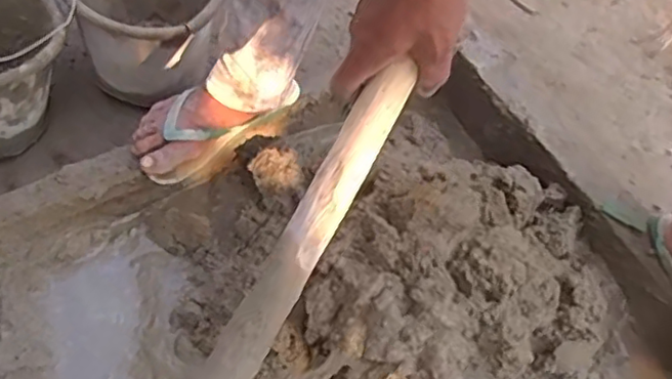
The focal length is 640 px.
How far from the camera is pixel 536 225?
3.331ft

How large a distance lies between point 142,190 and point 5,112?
0.775 feet

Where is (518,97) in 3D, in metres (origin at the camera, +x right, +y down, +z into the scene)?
(0.285, -0.141, 1.114)

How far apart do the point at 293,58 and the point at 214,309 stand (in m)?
0.36

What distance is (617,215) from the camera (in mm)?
1010

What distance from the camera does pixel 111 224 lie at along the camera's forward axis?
95.5 cm

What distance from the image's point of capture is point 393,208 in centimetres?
90.3

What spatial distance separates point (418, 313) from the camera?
0.81 meters

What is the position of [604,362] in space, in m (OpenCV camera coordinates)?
(0.387, 0.257, 0.981)

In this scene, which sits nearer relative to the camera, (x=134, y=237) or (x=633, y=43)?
(x=134, y=237)

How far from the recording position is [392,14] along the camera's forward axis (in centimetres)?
50.1

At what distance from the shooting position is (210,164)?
0.96 m

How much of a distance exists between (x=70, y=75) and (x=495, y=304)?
2.758 ft

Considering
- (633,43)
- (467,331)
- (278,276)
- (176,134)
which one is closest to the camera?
(278,276)

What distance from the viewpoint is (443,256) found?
854 mm

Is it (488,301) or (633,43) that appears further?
(633,43)

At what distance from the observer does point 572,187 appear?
3.471 feet

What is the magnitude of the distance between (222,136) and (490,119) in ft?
1.50

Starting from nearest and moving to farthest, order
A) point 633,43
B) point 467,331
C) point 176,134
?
point 467,331
point 176,134
point 633,43

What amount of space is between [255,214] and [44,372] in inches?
14.85

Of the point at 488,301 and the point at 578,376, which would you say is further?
the point at 578,376

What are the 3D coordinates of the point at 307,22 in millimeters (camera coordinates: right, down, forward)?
(-41, -204, 830)

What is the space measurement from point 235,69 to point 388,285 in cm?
35.0
